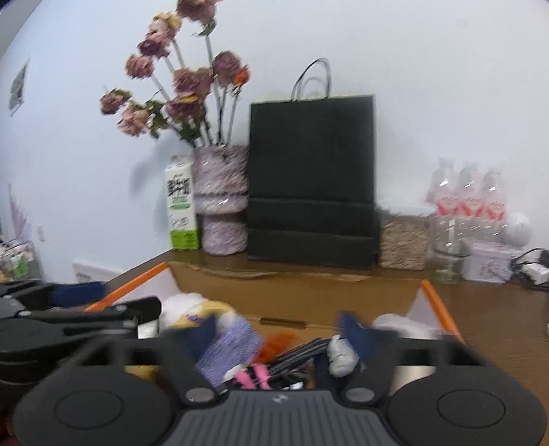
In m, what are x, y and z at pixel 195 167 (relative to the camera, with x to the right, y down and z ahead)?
(-0.170, -0.122, 0.569)

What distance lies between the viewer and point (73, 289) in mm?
188

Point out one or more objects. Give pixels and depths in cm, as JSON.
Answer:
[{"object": "milk carton", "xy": [183, 206], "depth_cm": 62.1}, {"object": "orange-rimmed box", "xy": [437, 305], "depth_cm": 21.1}, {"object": "sorted clutter", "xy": [240, 345], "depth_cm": 22.4}]

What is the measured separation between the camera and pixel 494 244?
1.357 ft

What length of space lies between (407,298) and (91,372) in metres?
0.30

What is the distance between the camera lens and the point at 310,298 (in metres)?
0.30

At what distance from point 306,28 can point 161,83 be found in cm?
43.5

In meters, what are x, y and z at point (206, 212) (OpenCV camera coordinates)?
(-0.144, -0.024, 0.565)

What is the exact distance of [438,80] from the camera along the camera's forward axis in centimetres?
46.3

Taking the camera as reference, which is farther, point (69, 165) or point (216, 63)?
point (69, 165)

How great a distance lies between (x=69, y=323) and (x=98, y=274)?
1.08m

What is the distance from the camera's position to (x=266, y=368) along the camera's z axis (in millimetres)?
154

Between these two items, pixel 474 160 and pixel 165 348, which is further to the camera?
pixel 474 160

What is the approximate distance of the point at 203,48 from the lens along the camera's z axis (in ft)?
2.04

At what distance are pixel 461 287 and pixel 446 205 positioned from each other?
169 millimetres

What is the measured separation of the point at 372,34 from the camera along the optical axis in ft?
1.59

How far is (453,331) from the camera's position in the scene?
6.46 inches

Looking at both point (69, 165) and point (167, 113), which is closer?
point (167, 113)
